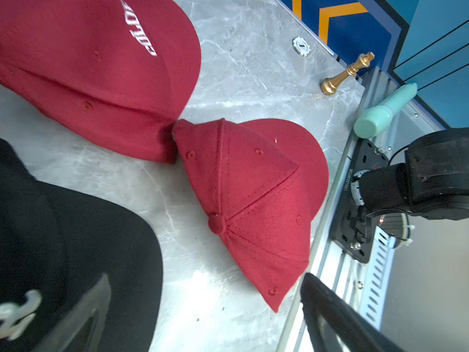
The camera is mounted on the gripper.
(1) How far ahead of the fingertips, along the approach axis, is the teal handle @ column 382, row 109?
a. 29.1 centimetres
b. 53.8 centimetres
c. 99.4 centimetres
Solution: a
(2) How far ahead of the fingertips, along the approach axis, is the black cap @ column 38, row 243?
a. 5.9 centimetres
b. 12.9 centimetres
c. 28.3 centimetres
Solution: a
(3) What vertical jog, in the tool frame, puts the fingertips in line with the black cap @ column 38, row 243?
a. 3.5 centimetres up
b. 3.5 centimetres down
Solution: b
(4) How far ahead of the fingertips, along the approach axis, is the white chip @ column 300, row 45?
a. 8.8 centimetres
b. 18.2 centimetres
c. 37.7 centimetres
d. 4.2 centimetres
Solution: c
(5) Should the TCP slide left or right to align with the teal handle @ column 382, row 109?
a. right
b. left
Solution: a
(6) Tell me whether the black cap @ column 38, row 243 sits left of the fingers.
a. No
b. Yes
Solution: b
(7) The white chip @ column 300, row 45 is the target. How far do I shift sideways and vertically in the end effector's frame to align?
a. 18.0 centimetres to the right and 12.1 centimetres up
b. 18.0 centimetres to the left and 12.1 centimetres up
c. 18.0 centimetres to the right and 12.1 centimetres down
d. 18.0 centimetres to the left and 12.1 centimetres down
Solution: a
